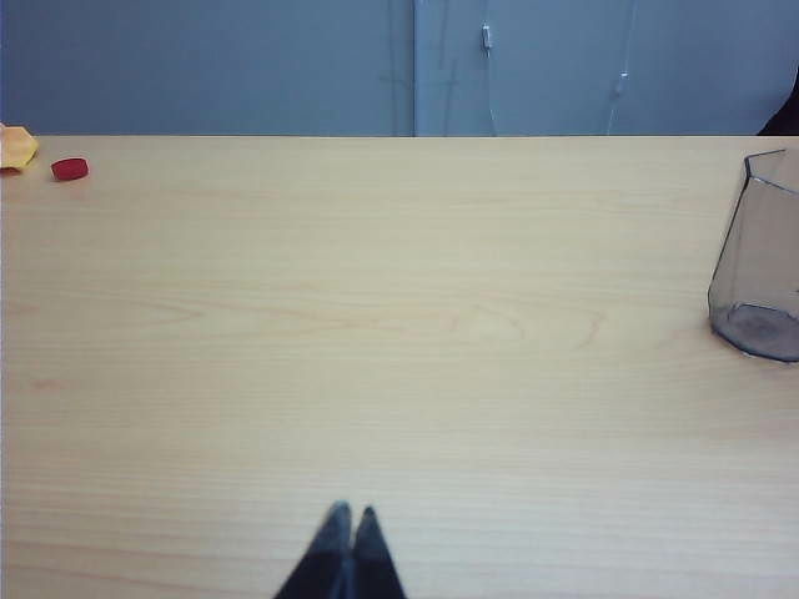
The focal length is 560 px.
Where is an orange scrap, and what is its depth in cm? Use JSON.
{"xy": [15, 146], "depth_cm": 61.7}
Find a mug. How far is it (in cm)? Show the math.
Pixel: (760, 262)
Opposite edges: (753, 155), (753, 355)
Apparent size = 355 - 155 = 200 px
True size ≈ 11.5 cm
Distance from the camera = focal length × true size / apparent size = 560 × 11.5 / 200 = 32.2 cm
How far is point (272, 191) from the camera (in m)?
0.56
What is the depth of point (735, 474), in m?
0.27
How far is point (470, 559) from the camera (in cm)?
23.1
